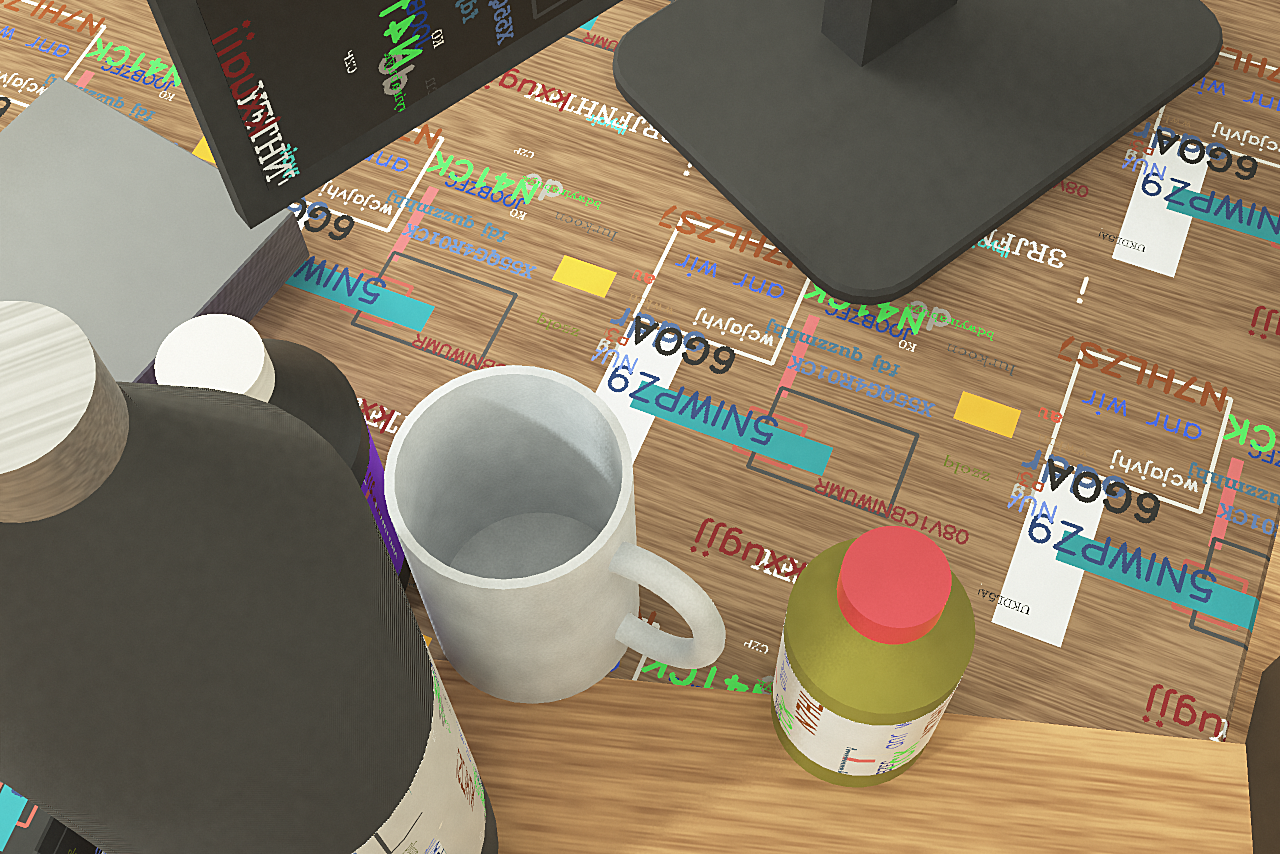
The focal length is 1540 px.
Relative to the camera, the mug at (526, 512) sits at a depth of 554 mm.
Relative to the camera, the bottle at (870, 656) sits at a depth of 430 mm.
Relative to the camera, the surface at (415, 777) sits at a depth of 358 mm.
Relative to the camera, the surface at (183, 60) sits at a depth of 381 mm.
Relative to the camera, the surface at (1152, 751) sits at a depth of 514 mm.
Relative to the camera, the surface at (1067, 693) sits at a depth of 525 mm.
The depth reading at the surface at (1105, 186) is 623 mm.
